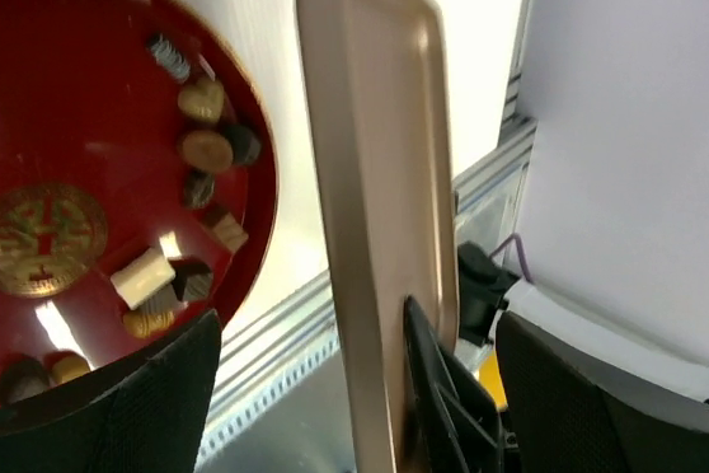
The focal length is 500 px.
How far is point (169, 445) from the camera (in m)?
0.103
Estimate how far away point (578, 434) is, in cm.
8.9
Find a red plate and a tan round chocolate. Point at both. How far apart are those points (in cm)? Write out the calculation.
Red plate: at (69, 111), depth ≈ 25.8 cm
Tan round chocolate: at (205, 149), depth ≈ 31.2 cm
Difference in the image plane ≈ 5.5 cm
Depth difference = 31.2 - 25.8 = 5.4 cm
Total distance = √(difference in the image plane² + depth difference²) = √(5.5² + 5.4²) = 7.7 cm
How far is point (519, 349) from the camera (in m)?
0.122
